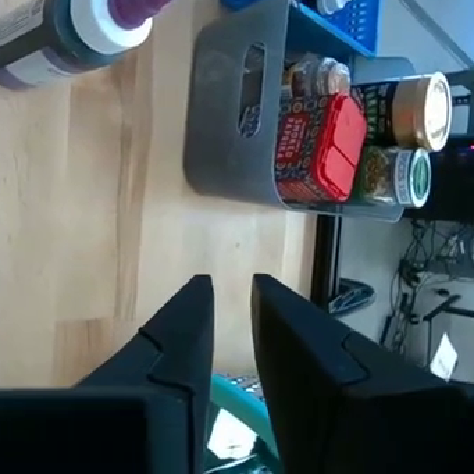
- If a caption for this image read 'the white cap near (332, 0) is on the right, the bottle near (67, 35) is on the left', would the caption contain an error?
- no
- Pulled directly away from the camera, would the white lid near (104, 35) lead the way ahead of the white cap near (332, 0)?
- no
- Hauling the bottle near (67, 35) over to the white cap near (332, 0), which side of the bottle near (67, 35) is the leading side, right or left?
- right
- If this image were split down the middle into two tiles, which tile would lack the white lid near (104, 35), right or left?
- right
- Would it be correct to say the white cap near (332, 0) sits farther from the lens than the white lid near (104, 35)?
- yes
